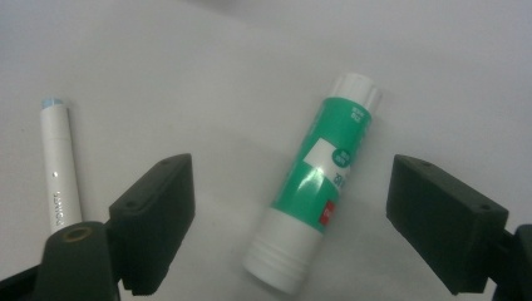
The overall length of the green glue stick works out to 4 inches.
A gripper closing on the green glue stick needs an opening of about 1 inch.
Comparing how far the green glue stick and the white pen are from the camera, the nearer is the green glue stick.
